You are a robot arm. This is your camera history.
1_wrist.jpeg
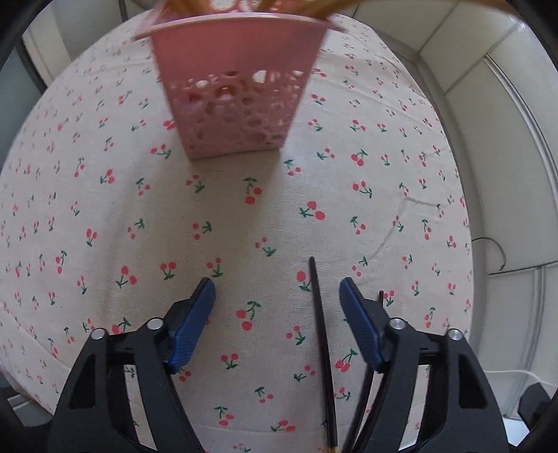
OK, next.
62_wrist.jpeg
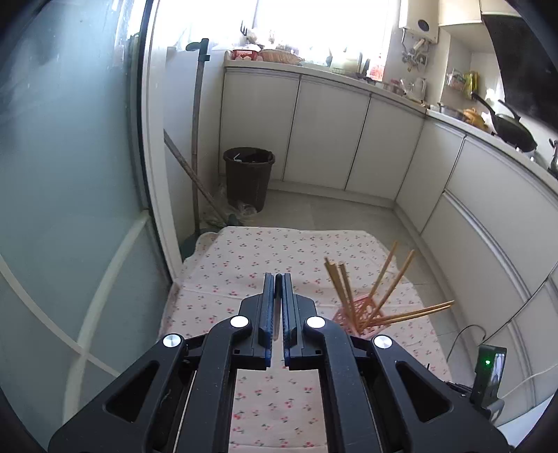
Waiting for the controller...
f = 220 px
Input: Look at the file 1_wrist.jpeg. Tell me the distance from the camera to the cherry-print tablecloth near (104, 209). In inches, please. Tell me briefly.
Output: I'd say 4.5 in.
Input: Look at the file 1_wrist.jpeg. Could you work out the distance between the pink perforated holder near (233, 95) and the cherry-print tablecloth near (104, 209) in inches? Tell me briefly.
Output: I'd say 4.6 in.
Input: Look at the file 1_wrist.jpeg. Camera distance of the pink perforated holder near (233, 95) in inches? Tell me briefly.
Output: 3.4 in or so.
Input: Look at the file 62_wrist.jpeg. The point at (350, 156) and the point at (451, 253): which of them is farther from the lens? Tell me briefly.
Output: The point at (350, 156) is further away.
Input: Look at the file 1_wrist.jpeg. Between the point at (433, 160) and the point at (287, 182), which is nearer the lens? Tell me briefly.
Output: That would be the point at (287, 182).
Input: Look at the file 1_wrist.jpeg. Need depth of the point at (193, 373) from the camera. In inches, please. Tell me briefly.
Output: The point at (193, 373) sits about 4.1 in away.
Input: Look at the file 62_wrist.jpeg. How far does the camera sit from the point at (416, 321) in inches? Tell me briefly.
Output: Roughly 16.8 in.
